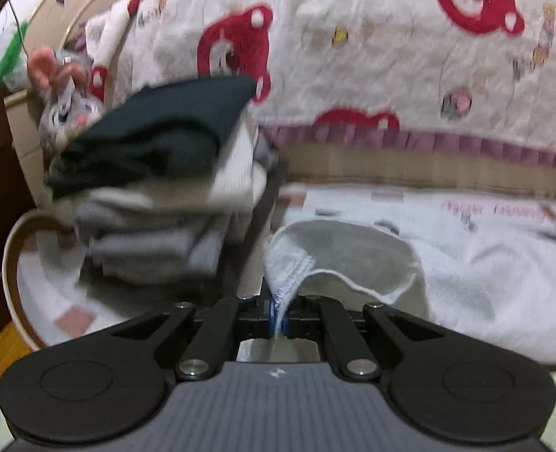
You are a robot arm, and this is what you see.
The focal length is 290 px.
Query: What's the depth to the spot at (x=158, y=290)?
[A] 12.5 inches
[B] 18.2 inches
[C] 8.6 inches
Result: A
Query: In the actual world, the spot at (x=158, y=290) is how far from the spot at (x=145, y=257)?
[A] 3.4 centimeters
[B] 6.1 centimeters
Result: B
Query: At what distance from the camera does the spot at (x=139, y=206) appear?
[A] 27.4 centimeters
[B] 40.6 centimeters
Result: A
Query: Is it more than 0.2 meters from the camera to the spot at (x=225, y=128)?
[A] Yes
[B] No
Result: A
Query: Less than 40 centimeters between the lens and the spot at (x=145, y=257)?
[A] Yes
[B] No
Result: A
